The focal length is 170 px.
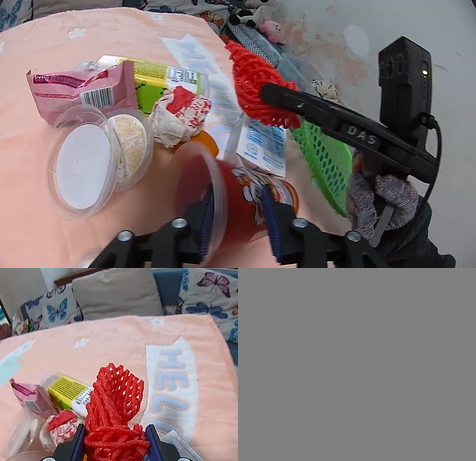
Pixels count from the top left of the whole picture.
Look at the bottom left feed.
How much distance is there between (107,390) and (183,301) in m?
1.042

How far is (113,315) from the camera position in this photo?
114.2cm

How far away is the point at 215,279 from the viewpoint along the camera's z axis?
0.837m

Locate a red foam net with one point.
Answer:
(114, 426)

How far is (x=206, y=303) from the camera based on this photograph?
0.895 meters

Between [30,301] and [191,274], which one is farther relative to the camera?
[30,301]

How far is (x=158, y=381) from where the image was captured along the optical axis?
10.90 inches

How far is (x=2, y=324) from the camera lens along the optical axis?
1.418m

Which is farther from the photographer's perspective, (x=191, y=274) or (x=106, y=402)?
(x=191, y=274)

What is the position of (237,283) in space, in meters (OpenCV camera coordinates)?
(0.715, -0.521, 0.791)

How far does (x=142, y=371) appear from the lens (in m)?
0.305

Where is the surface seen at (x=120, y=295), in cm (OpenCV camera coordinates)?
(1.4, -45.0, 107.1)

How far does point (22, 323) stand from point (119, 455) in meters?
1.802

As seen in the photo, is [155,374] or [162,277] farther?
[162,277]

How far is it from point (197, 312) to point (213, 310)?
0.323 feet

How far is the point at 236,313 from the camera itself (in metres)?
0.807

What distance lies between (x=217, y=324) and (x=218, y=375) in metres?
0.756

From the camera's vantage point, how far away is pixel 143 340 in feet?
1.278
